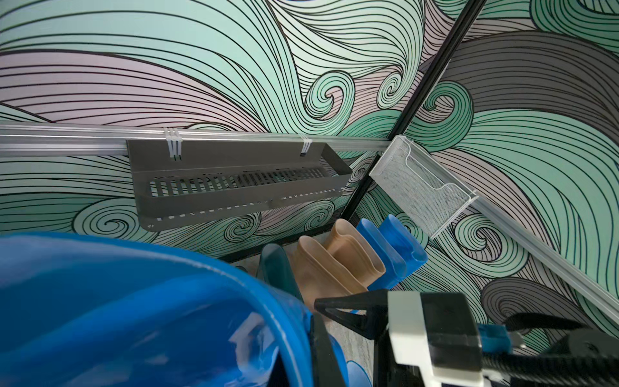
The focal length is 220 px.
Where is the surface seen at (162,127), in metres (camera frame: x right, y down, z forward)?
(-0.238, -0.109, 0.360)

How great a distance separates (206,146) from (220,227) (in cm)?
28.2

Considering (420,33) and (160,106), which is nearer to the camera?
(160,106)

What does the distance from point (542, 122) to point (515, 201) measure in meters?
0.176

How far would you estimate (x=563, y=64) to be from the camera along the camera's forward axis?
1.485 feet

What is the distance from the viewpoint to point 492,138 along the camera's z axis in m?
0.560

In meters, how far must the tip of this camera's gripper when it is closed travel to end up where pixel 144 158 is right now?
0.369

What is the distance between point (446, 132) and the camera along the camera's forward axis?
63.9 cm

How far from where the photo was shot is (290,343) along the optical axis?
7.3 centimetres

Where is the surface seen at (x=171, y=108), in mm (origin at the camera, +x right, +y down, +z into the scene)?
(-219, -135, 353)

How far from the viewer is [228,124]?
419mm

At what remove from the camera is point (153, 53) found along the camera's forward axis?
0.979 feet

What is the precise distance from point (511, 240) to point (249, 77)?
0.723m

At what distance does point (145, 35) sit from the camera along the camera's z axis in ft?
0.927

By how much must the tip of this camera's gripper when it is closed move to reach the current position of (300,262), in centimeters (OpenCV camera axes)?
(-1.2, 8.2, 37.6)

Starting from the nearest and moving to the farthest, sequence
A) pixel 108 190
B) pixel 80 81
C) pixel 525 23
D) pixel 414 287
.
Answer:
pixel 80 81 → pixel 108 190 → pixel 525 23 → pixel 414 287

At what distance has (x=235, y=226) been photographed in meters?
0.639

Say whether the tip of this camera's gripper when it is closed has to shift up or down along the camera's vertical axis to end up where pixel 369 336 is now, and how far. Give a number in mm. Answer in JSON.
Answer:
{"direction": "down", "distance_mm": 97}

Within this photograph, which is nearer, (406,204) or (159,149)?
(159,149)

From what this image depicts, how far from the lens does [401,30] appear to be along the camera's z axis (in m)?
0.495

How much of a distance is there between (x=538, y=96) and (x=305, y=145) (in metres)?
0.535

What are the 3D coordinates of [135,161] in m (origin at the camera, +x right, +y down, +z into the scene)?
(-0.263, -0.053, 0.336)

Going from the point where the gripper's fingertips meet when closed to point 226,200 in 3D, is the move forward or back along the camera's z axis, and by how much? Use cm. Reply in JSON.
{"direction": "forward", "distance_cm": 23.6}

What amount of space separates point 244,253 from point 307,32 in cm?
60.2

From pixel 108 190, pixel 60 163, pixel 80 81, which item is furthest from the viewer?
pixel 108 190

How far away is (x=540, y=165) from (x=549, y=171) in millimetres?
21

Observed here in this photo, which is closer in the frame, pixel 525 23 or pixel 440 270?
pixel 525 23
